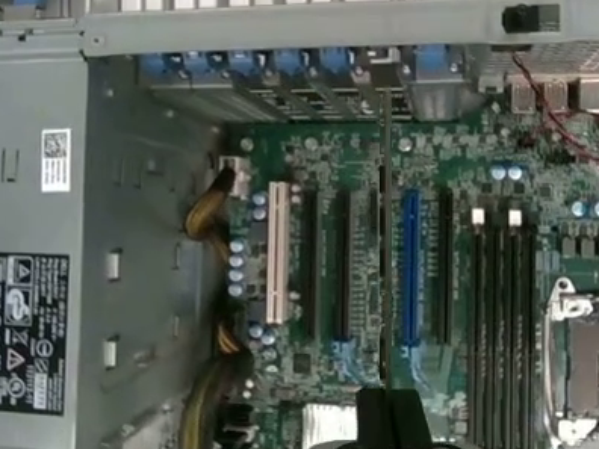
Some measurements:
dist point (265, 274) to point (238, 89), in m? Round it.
~0.14 m

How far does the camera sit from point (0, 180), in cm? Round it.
25 cm, roughly.

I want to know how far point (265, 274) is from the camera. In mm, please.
The depth is 383 mm.

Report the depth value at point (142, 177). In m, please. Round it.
Approximately 0.30 m.

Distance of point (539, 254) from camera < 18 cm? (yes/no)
No

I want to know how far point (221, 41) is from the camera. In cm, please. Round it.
It's 23 cm away.

